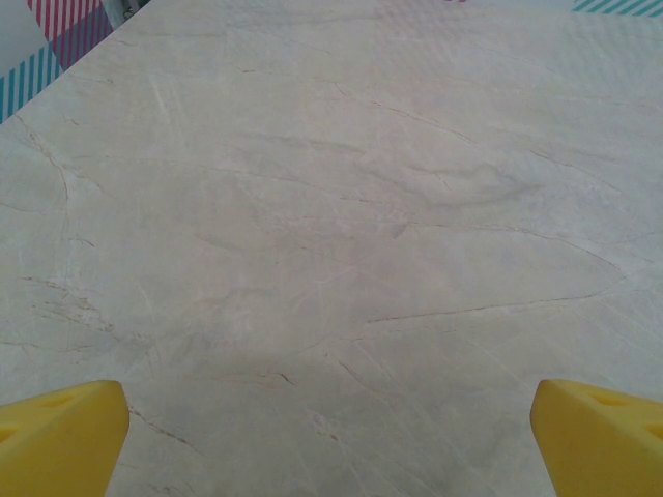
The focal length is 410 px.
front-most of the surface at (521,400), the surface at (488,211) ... surface at (521,400)
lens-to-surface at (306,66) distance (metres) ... 0.300
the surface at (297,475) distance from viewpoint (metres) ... 0.133
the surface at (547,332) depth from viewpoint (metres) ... 0.164
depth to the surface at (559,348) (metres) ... 0.160
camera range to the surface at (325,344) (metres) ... 0.162
